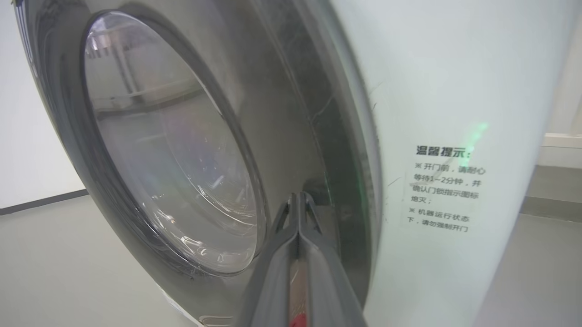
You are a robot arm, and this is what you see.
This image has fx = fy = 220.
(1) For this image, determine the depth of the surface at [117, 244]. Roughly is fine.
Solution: The surface at [117, 244] sits about 100cm away.
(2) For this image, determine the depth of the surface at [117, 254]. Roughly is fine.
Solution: The surface at [117, 254] sits about 94cm away.
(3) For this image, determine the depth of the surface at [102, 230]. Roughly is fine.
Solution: The surface at [102, 230] sits about 112cm away.
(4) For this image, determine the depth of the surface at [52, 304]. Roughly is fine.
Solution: The surface at [52, 304] sits about 74cm away.
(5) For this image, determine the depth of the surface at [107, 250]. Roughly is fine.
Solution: The surface at [107, 250] sits about 97cm away.
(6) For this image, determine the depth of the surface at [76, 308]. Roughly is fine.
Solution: The surface at [76, 308] sits about 72cm away.
